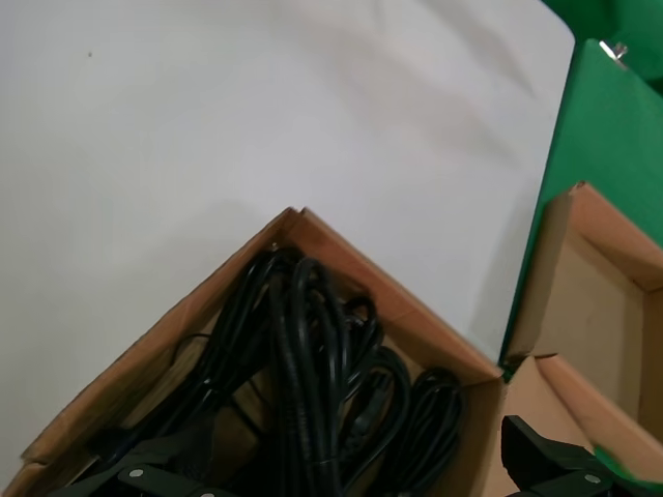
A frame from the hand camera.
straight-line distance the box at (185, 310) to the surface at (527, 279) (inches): 13.4
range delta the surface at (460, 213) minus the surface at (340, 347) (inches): 7.8
